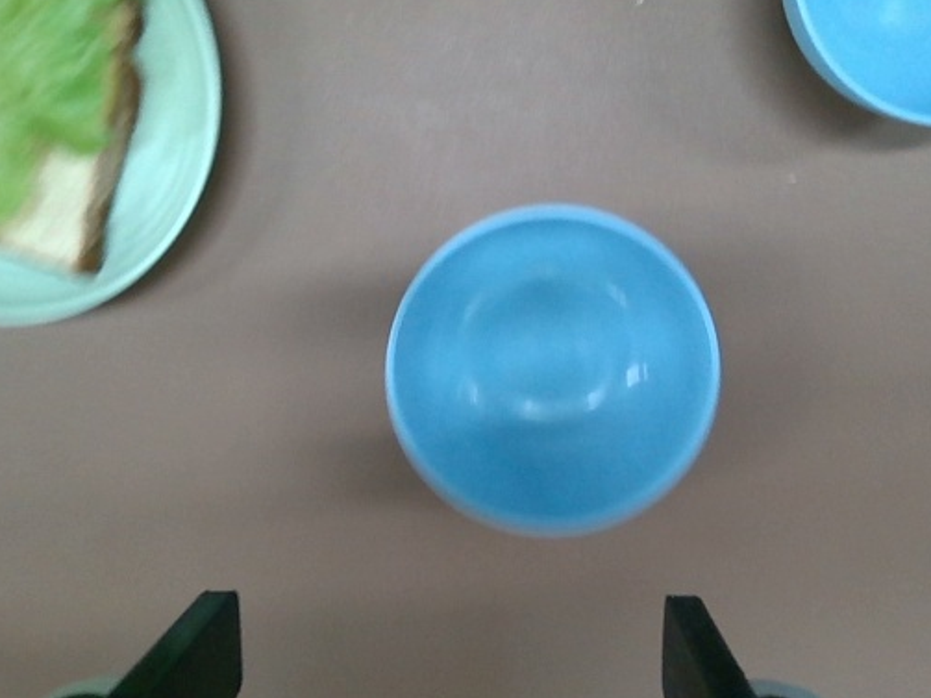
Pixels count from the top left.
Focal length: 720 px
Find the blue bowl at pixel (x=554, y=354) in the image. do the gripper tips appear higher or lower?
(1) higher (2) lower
2
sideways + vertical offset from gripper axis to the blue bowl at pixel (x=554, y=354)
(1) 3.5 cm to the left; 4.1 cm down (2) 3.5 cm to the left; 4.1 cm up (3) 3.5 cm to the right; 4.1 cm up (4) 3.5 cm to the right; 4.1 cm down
3
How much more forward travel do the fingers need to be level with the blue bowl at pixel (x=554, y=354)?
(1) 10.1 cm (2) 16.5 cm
2
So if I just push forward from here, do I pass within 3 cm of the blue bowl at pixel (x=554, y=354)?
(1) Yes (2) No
2
